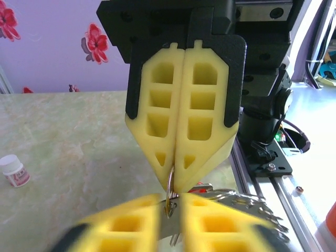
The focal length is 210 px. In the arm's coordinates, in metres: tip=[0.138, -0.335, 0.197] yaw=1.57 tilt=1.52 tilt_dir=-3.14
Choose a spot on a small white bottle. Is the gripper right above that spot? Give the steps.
Small white bottle: pixel (14, 170)
Spot straight below the gripper: (170, 190)
Offset right in the image ≈ -0.262 m
Offset up in the image ≈ 0.170 m
Image right, in the arm's axes = (cos(yaw), sin(yaw)) = (cos(1.57), sin(1.57)) = (0.001, 1.000)
Image up, in the arm's axes = (-sin(yaw), cos(yaw)) = (-1.000, 0.001)
Move = offset right × image right + offset up × image up = -0.262 × (0.001, 1.000) + 0.170 × (-1.000, 0.001) = (-0.170, -0.262) m
New position = tip + move = (0.138, -0.335) + (-0.170, -0.262) = (-0.032, -0.597) m
Distance to move = √((-0.170)² + (-0.262)²) = 0.312 m
Lined up (within 0.02 m)? 0.312 ≥ 0.02, so no
